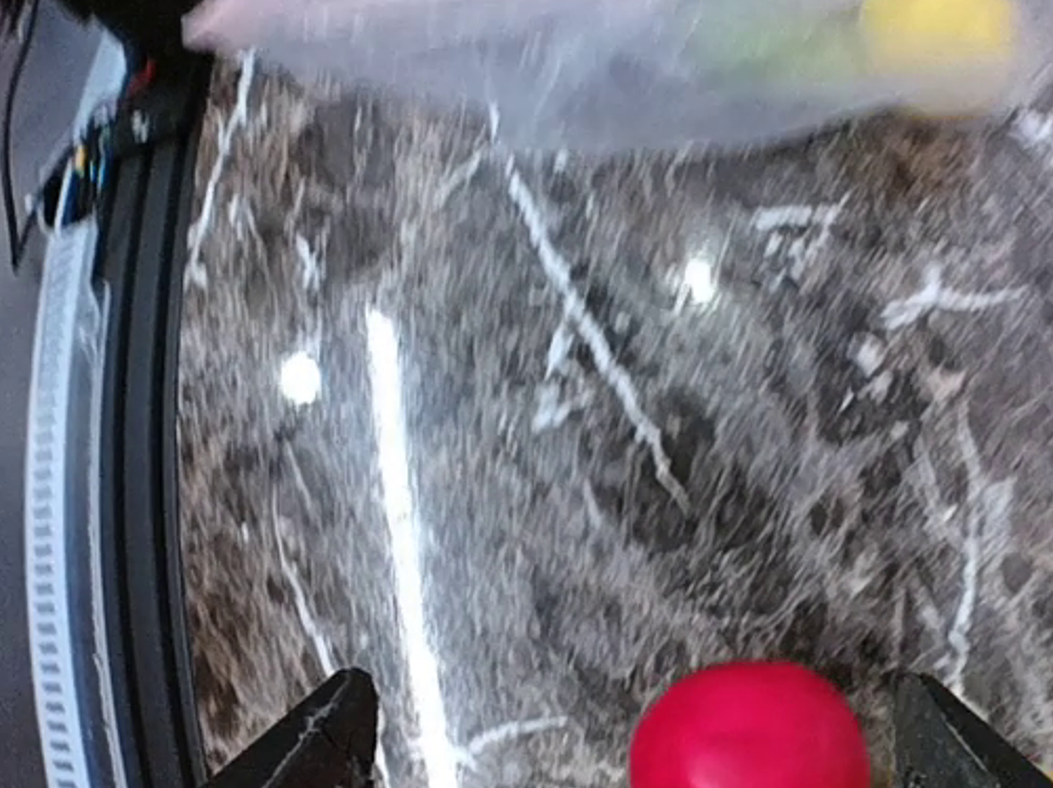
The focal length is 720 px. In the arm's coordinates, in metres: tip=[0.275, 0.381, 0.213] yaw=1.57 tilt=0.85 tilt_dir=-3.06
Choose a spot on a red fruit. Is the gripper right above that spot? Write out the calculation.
Red fruit: at (749, 761)
Where the gripper would land: (681, 667)
Offset right in the image ~ 0.022 m
Offset up in the image ~ -0.026 m
Image right, in the arm's axes = (cos(yaw), sin(yaw)) = (cos(1.57), sin(1.57)) = (0.001, 1.000)
Image up, in the arm's axes = (-sin(yaw), cos(yaw)) = (-1.000, 0.001)
Move = offset right * image right + offset up * image up = 0.022 * (0.001, 1.000) + (-0.026) * (-1.000, 0.001) = (0.026, 0.022) m
Goal = tip + move = (0.275, 0.381) + (0.026, 0.022) = (0.301, 0.403) m
Distance to move = sqrt(0.026**2 + 0.022**2) = 0.034 m
Lined up (within 0.02 m)? 0.034 >= 0.02, so no
